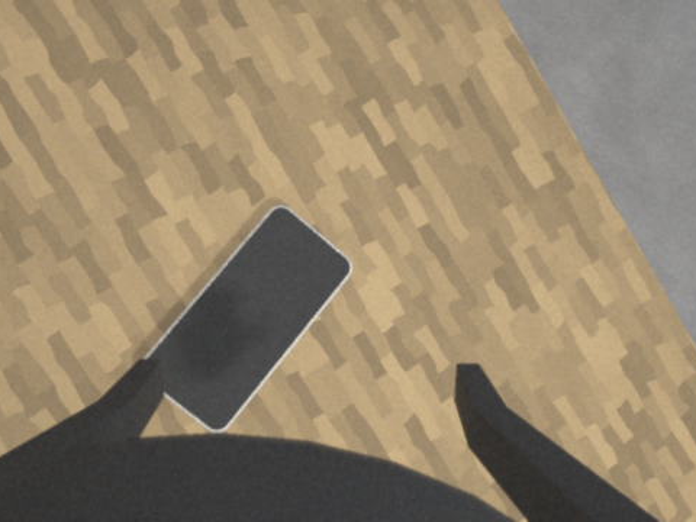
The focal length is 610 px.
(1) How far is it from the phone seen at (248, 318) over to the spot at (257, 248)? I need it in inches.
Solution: approximately 2 in
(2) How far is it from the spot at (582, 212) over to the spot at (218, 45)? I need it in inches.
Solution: approximately 12 in
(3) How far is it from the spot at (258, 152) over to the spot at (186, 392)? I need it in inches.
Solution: approximately 7 in
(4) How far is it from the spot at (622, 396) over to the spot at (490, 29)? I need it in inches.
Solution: approximately 12 in
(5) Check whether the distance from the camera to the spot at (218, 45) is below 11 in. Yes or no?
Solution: no
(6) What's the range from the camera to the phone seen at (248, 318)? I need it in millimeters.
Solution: approximately 403 mm
